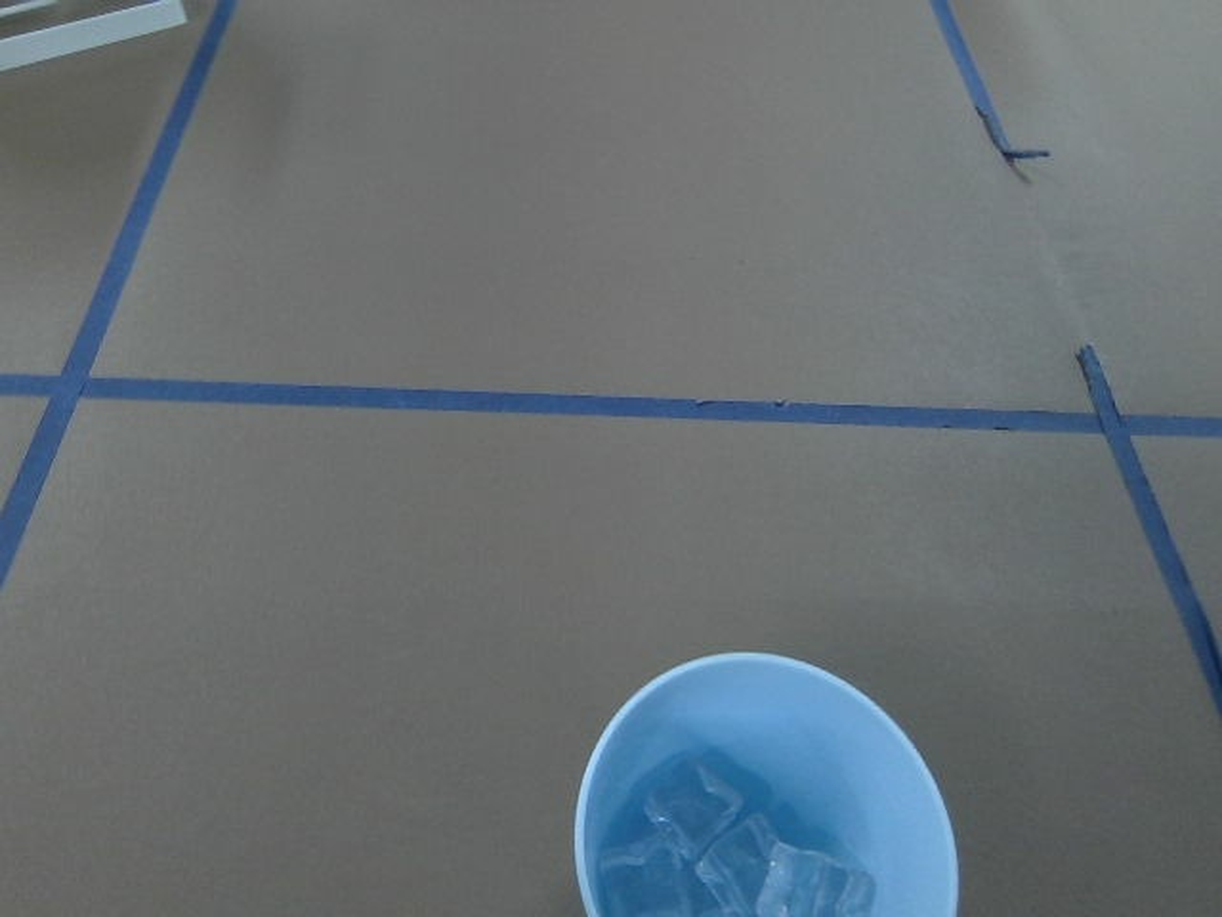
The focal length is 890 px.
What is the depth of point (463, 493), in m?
0.315
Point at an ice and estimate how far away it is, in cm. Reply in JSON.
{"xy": [694, 803], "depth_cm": 24.4}
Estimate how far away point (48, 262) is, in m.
0.360
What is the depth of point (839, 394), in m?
0.353
